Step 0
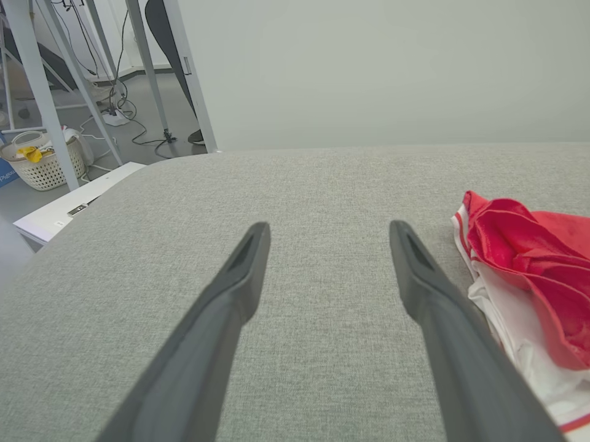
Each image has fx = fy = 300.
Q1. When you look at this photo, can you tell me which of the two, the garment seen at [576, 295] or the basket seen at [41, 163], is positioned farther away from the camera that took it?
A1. The basket.

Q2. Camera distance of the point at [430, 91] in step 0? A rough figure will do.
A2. Approx. 21 inches.

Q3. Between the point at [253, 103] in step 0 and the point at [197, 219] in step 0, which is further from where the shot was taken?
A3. The point at [253, 103] in step 0.

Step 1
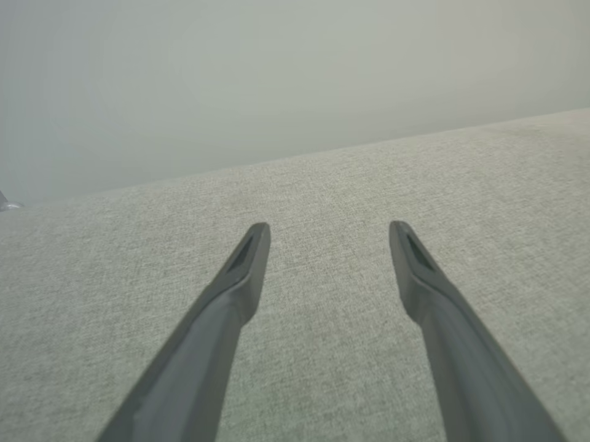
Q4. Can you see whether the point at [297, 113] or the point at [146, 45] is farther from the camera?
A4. The point at [297, 113].

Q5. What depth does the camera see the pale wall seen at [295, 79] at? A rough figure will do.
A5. Approx. 17 inches.

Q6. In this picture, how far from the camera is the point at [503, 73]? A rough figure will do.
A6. Approx. 19 inches.

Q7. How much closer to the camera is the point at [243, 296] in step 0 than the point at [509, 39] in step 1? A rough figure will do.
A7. 14 inches.

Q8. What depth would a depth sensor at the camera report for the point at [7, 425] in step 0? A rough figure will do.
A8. Approx. 7 inches.

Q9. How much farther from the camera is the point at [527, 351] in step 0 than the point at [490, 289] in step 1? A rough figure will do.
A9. 1 inch.

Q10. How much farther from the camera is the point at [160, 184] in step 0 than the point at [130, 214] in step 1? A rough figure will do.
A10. 6 inches.

